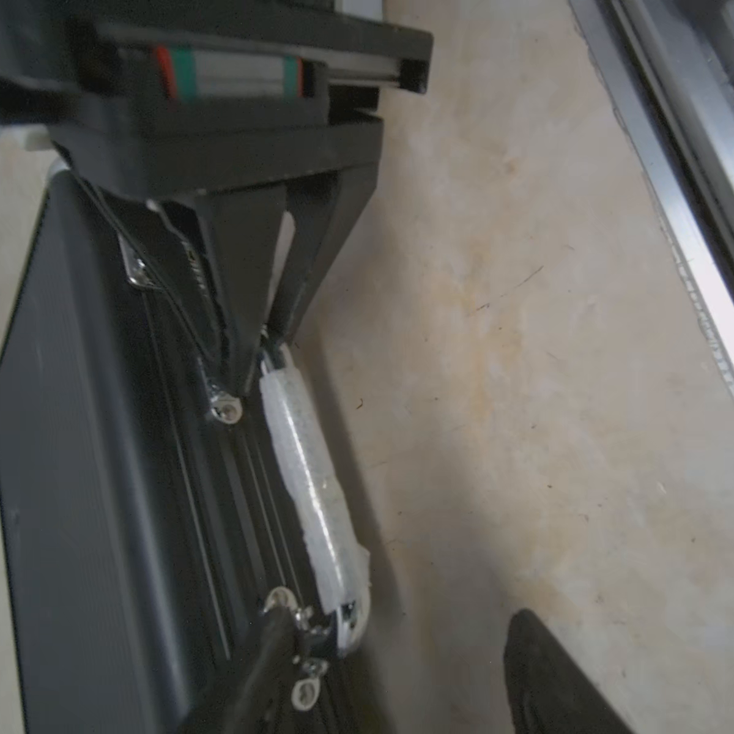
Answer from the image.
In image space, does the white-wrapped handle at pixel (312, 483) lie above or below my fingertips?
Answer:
above
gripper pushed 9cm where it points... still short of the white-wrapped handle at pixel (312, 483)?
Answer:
no
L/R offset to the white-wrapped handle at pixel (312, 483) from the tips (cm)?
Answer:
2.4 left
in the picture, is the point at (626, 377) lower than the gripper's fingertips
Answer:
no
